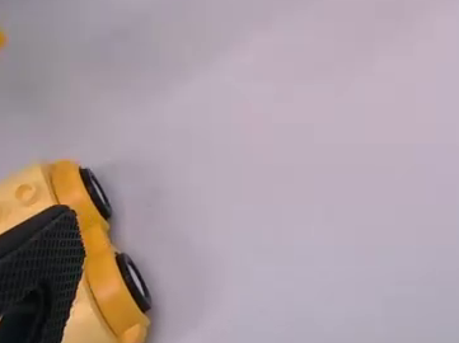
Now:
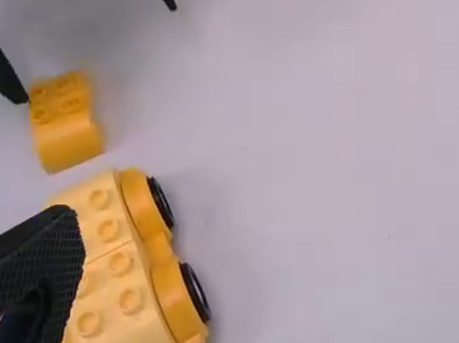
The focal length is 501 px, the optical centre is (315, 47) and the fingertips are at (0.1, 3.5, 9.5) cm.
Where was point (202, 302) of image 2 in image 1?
[142, 292]
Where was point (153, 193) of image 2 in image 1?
[86, 184]
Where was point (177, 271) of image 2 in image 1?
[113, 261]
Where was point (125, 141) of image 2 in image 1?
[44, 130]
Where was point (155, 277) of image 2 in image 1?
[89, 269]
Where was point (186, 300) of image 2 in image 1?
[123, 291]
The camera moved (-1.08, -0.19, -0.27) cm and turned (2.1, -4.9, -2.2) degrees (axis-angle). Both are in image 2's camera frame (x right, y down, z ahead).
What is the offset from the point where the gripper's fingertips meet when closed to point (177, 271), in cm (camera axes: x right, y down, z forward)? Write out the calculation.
Same point in image 1: (113, 261)
Lens distortion: small
With the camera's turn undone = (113, 261) rotated by (-2.1, 4.9, 2.2) degrees = (150, 269)
Parallax in x = 150 - 177 = -27 px
Pixels from centre = 150 - 315 = -165 px
Depth = (focal length × move right - pixels from centre × move ahead) / parallax = (501 × (-1.08) - (-165) × (-0.27)) / (-27) = (-541.08 - 44.55) / (-27) = -585.63 / (-27) = 21.7 cm
Right of the camera ≈ -6.1 cm
Down from the camera ≈ 9.8 cm
Offset = (right, down, depth) - fingertips = (-6.1, 9.8, 21.7) - (0.1, 3.5, 9.5) = (-6.2, 6.3, 12.2) cm
If I closed now, would that point be between the fingertips? no
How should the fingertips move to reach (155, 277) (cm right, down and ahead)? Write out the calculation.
Same point in image 1: (89, 269)
Lens distortion: small
With the camera's turn undone = (89, 269) rotated by (-2.1, 4.9, 2.2) degrees = (127, 275)
Parallax in x = 127 - 155 = -28 px
Pixels from centre = 127 - 315 = -188 px
Depth = (focal length × move right - pixels from centre × move ahead) / parallax = (501 × (-1.08) - (-188) × (-0.27)) / (-28) = (-541.08 - 50.76) / (-28) = -591.84 / (-28) = 21.1 cm
Right of the camera = (x - centre x) × depth / focal length = (155 - 315) × 21.1 / 501 = -6.7 cm
Down from the camera = (y - centre y) × depth / focal length = (277 - 47) × 21.1 / 501 = 9.7 cm
Offset = (right, down, depth) - fingertips = (-6.7, 9.7, 21.1) - (0.1, 3.5, 9.5) = (-6.8, 6.2, 11.6) cm
If I closed now, would that point be between the fingertips? no
